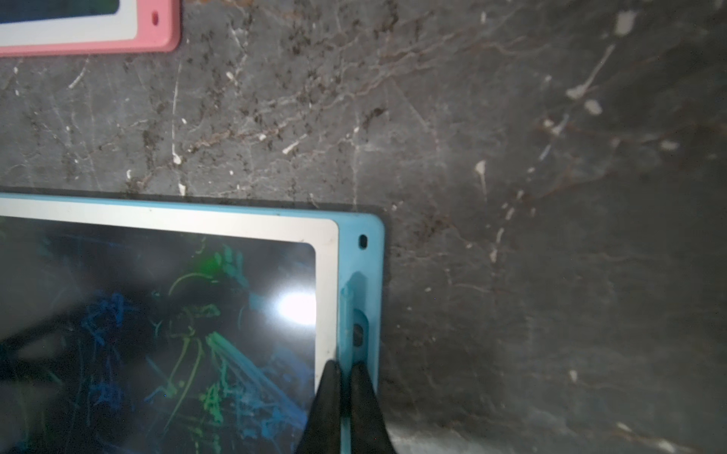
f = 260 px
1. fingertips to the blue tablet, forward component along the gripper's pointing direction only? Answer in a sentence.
The forward offset of the blue tablet from the gripper's fingertips along the gripper's axis is 0.022 metres.
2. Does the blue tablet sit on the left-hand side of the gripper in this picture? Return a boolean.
true
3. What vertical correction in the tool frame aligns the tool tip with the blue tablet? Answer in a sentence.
Relative to where the jaws point in the wrist view, the blue tablet is 0.004 metres up.
